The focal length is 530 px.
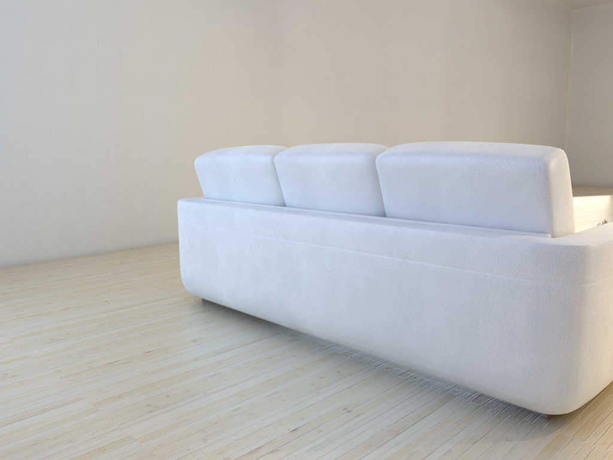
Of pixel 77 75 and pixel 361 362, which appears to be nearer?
pixel 361 362

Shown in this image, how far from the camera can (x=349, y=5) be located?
6209 millimetres

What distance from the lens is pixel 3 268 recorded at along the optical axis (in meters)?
3.89

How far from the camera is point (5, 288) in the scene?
3303mm

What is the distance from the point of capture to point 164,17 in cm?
460

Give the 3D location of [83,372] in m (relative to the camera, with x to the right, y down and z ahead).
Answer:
(-0.86, 0.55, 2.04)

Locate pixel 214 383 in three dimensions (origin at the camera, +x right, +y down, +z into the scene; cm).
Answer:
(-34, 56, 193)

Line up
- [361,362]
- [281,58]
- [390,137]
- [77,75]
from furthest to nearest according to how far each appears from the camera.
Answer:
[390,137] → [281,58] → [77,75] → [361,362]

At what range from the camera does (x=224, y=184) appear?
2708mm

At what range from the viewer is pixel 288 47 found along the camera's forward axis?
5.62 m

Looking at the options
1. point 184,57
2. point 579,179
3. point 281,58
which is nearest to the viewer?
point 184,57

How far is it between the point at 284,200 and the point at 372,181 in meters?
0.57

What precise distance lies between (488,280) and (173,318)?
5.38 ft

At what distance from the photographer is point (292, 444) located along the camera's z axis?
1.52 metres

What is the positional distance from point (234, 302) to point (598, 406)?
5.20 feet

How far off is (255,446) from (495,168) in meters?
1.09

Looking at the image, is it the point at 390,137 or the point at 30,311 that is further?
the point at 390,137

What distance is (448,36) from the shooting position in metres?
7.73

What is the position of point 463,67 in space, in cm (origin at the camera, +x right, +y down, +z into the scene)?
(239, -248, 809)

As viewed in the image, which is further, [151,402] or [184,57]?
[184,57]

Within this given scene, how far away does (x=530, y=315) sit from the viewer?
153 centimetres

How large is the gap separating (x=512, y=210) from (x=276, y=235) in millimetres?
1012

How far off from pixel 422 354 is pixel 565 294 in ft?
1.75
